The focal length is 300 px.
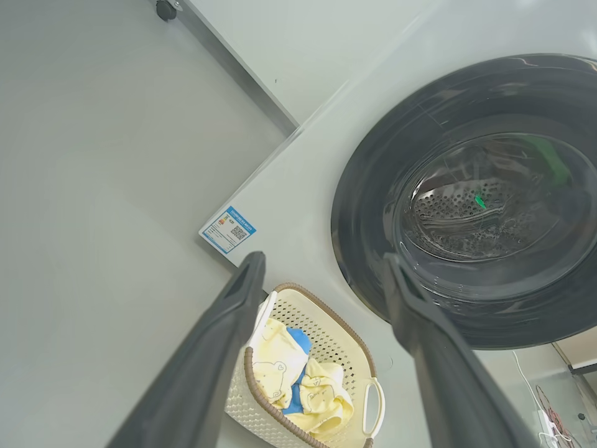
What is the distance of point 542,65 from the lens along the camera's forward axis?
319 millimetres

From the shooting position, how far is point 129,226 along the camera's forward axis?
580mm

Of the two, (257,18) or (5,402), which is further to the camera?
(257,18)

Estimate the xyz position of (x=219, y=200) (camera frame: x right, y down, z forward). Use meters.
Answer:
(-0.195, -0.057, 0.768)

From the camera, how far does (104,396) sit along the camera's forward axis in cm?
41.6

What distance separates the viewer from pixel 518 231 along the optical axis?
0.493 metres

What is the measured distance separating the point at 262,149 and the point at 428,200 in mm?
669

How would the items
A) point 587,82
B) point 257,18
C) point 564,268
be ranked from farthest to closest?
point 257,18 > point 564,268 > point 587,82

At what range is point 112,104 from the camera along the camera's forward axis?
710 mm

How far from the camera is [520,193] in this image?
1.506ft

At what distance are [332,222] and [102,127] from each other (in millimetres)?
525

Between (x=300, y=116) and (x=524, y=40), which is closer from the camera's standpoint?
(x=524, y=40)

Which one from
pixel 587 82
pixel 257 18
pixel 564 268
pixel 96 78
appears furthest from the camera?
pixel 257 18

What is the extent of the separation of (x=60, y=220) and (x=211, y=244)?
24.9 centimetres

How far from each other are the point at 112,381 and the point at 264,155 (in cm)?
76.3

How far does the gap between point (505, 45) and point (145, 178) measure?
26.01 inches

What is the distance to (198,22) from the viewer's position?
3.818ft

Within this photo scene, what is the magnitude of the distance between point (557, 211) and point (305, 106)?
2.845 ft

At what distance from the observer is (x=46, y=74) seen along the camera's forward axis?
63.2 centimetres

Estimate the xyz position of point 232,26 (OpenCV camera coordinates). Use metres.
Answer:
(-0.221, -0.669, 1.058)

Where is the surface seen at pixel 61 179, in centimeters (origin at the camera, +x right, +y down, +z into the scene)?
(-40.5, -7.6, 54.0)

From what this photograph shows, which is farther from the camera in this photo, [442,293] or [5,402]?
[442,293]

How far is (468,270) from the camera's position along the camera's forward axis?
55.3 centimetres
